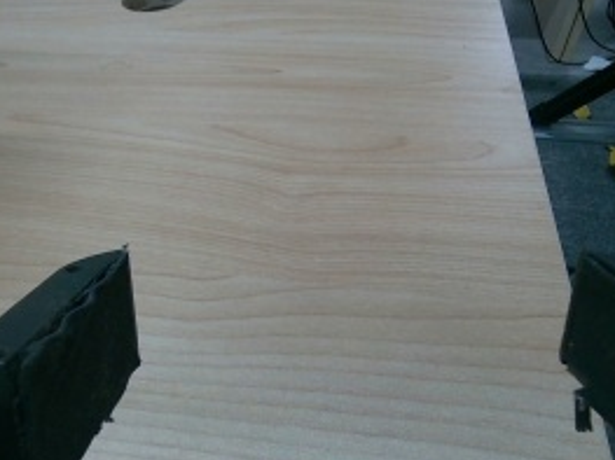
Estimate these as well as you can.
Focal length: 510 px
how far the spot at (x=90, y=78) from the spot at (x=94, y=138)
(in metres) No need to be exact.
0.06 metres or so.
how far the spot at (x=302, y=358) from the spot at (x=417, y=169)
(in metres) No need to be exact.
0.11 metres or so.
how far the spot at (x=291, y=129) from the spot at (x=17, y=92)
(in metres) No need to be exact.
0.17 metres or so.
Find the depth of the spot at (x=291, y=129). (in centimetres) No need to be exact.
That's 27 centimetres.
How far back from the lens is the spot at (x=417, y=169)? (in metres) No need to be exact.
Its depth is about 0.24 metres.
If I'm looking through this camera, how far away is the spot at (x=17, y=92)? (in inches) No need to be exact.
Roughly 12 inches from the viewpoint.
